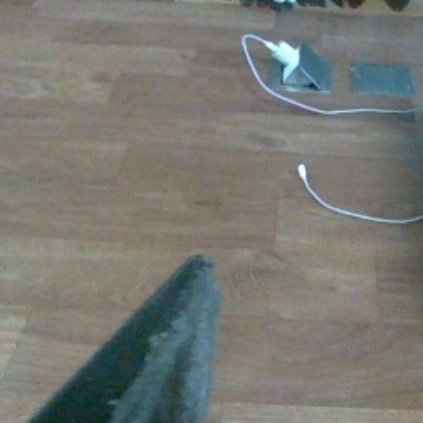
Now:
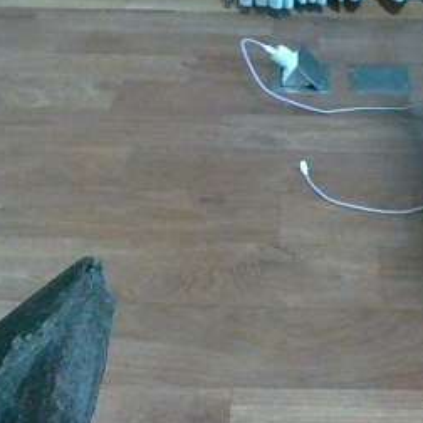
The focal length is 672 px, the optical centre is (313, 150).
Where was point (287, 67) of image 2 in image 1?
[288, 65]
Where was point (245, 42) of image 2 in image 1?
[247, 38]
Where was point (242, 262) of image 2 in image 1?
[237, 269]
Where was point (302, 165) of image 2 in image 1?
[301, 168]
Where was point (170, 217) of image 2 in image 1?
[164, 219]
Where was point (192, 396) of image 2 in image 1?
hidden
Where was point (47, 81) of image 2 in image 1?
[43, 71]
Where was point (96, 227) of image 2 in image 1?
[89, 228]
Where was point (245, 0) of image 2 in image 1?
out of view
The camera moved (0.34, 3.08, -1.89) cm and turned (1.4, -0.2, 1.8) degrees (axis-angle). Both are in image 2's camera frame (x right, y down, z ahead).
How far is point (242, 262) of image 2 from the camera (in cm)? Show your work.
In image 1: (237, 269)
Lens distortion: small
Without the rotation = (237, 269) rotated by (-1.4, 0.2, -1.8) degrees = (243, 288)
Disparity in y = 288 - 262 = 26 px
Pixels from centre = 288 - 150 = 138 px
Depth = (focal length * move down - pixels from centre * move ahead) / disparity = (672 * 3.08 - 138 * (-1.89)) / 26 = (2069.76 - (-260.82)) / 26 = 2330.58 / 26 = 89.6 cm
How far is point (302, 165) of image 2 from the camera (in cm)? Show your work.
In image 1: (301, 168)
Lens distortion: small
Without the rotation = (301, 168) rotated by (-1.4, 0.2, -1.8) degrees = (304, 185)
Disparity in y = 185 - 165 = 20 px
Pixels from centre = 185 - 150 = 35 px
Depth = (focal length * move down - pixels from centre * move ahead) / disparity = (672 * 3.08 - 35 * (-1.89)) / 20 = (2069.76 - (-66.15)) / 20 = 2135.91 / 20 = 106.8 cm
